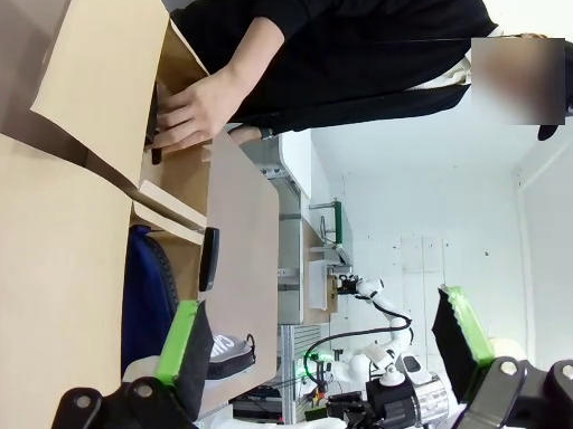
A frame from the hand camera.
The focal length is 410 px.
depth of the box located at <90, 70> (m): 0.31
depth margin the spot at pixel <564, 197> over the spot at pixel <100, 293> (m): 1.99
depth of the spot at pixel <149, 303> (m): 0.41
